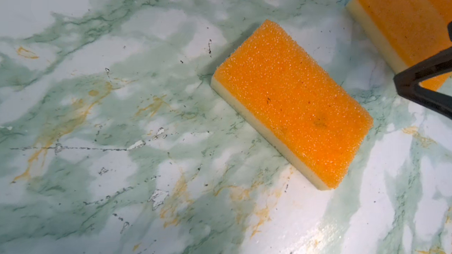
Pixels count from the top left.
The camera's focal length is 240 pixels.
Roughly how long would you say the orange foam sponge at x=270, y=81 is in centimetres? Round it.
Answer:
Roughly 11 cm.
